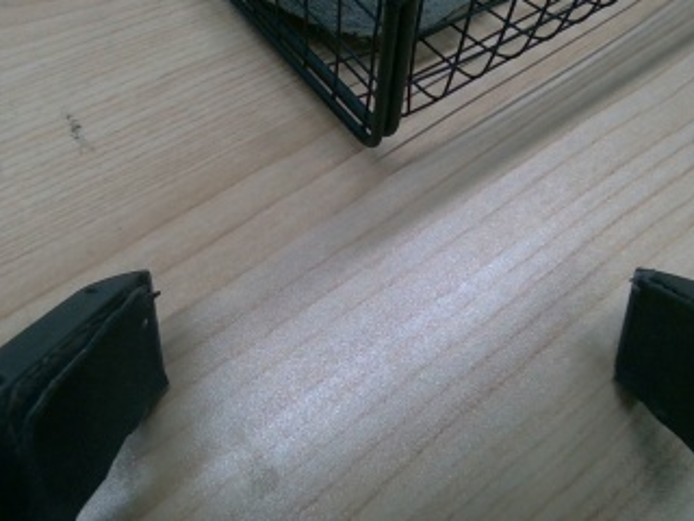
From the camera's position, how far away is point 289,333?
0.332 feet

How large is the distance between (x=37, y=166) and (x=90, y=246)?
31 millimetres

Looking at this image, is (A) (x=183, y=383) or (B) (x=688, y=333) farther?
(A) (x=183, y=383)

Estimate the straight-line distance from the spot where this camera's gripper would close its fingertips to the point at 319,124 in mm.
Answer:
49

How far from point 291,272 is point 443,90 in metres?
0.069

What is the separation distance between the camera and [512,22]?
14.6 centimetres

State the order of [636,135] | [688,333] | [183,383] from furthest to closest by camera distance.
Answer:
[636,135]
[183,383]
[688,333]

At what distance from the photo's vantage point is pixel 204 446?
0.297 ft

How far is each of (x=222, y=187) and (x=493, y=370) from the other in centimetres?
7.7

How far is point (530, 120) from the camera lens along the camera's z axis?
128 millimetres

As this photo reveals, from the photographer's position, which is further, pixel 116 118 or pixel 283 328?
pixel 116 118

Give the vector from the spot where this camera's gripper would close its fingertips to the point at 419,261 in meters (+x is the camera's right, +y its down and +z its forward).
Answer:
(0.009, -0.007, -0.005)

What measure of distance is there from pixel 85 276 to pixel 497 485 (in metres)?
0.098

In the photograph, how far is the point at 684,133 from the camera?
4.98 inches

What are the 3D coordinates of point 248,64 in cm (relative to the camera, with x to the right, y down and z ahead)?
(-2.9, -5.8, 13.8)

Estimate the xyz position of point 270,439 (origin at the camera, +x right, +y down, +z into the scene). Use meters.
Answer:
(-0.015, 0.035, 0.091)

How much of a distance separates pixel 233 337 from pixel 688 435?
0.083 m

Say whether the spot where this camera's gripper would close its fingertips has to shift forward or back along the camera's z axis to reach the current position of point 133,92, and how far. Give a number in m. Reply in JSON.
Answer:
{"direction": "forward", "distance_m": 0.019}

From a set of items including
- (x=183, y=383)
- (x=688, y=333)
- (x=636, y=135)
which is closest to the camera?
(x=688, y=333)

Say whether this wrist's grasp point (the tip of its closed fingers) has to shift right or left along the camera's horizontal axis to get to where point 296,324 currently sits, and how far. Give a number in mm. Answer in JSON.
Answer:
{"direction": "left", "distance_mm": 19}

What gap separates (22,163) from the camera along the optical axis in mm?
121

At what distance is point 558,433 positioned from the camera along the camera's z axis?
0.303 ft

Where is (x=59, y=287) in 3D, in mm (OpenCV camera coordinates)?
(-65, 6, 105)

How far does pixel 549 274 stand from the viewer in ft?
0.353

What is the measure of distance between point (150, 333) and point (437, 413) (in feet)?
0.185

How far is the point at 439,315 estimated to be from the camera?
4.06 inches
